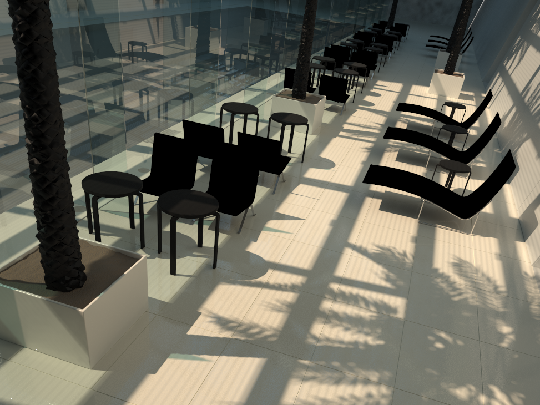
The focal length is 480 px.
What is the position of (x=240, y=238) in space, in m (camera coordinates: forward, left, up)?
(6.53, 0.40, -0.49)

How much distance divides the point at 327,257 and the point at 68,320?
11.4ft

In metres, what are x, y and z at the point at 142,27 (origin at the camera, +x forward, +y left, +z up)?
(7.11, 1.72, 2.32)

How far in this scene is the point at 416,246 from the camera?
22.8 ft

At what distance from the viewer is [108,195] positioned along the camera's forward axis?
217 inches

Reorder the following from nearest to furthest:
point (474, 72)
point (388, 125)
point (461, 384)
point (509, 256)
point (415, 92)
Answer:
point (461, 384) < point (509, 256) < point (388, 125) < point (415, 92) < point (474, 72)

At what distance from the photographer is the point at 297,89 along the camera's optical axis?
11.3 meters

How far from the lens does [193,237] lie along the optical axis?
21.1 feet

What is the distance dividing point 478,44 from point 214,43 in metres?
25.5

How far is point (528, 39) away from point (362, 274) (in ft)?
42.8

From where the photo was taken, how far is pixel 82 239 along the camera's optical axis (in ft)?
15.8

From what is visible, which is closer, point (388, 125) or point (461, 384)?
point (461, 384)

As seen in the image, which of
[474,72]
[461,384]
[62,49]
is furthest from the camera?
[474,72]

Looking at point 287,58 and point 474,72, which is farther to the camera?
point 474,72

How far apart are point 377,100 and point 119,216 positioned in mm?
10509

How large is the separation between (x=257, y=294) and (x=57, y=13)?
11.9 ft

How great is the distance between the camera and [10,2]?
10.7ft

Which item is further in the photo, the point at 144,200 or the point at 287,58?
the point at 287,58

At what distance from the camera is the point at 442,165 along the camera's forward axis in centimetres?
872

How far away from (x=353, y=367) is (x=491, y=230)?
14.5 ft

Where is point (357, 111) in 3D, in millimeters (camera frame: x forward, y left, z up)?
(13689, -2346, 2400)

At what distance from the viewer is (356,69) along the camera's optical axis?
52.4 ft

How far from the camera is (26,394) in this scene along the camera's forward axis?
147 inches
